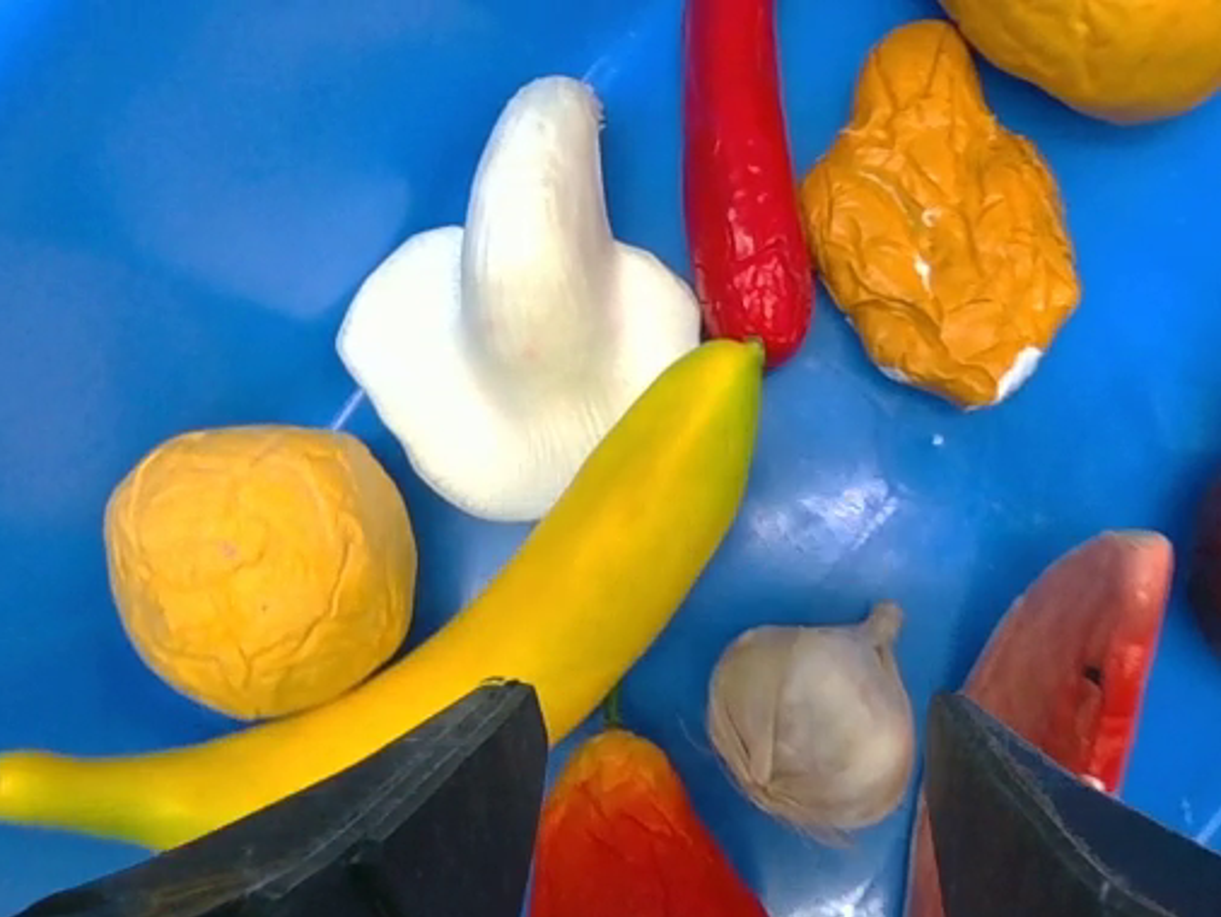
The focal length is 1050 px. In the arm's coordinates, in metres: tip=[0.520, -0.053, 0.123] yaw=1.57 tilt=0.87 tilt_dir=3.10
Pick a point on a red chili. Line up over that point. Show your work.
Red chili: pixel (744, 223)
Spot straight below the gripper: (726, 657)
Offset right in the picture ≈ 0.004 m
Offset up in the picture ≈ 0.096 m
Picture right, in the arm's axes = (cos(yaw), sin(yaw)) = (cos(1.57), sin(1.57)) = (0.001, 1.000)
Picture up, in the arm's axes = (-sin(yaw), cos(yaw)) = (-1.000, 0.001)
Move = offset right · picture right + offset up · picture up = 0.004 · (0.001, 1.000) + 0.096 · (-1.000, 0.001) = (-0.096, 0.004) m
Goal = tip + move = (0.520, -0.053) + (-0.096, 0.004) = (0.424, -0.049) m
Length of the move = √((-0.096)² + 0.004²) = 0.096 m
Lined up already (within 0.02 m)? 0.096 ≥ 0.02, so no
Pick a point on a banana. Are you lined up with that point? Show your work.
Banana: pixel (558, 626)
Spot straight below the gripper: (726, 657)
Offset right in the picture ≈ -0.035 m
Offset up in the picture ≈ 0.008 m
Picture right, in the arm's axes = (cos(yaw), sin(yaw)) = (cos(1.57), sin(1.57)) = (0.001, 1.000)
Picture up, in the arm's axes = (-sin(yaw), cos(yaw)) = (-1.000, 0.001)
Move = offset right · picture right + offset up · picture up = -0.035 · (0.001, 1.000) + 0.008 · (-1.000, 0.001) = (-0.008, -0.035) m
Goal = tip + move = (0.520, -0.053) + (-0.008, -0.035) = (0.512, -0.088) m
Length of the move = √((-0.008)² + (-0.035)²) = 0.036 m
Lined up (within 0.02 m)? 0.036 ≥ 0.02, so no
